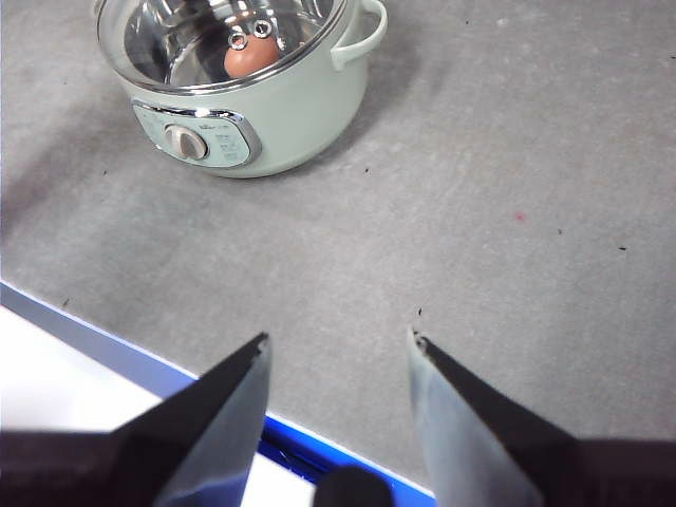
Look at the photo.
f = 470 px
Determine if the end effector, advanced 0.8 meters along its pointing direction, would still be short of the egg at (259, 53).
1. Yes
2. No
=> 2
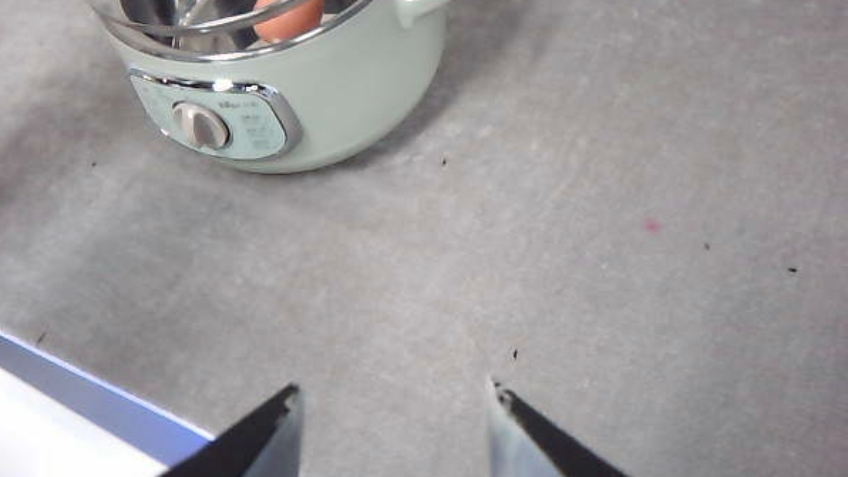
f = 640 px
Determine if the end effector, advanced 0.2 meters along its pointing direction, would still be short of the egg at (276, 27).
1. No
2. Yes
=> 2
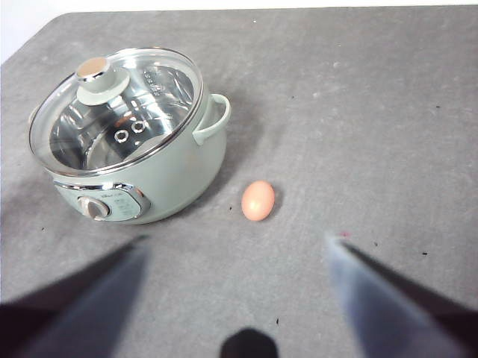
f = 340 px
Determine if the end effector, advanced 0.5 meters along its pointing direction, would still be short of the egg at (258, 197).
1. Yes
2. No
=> 2
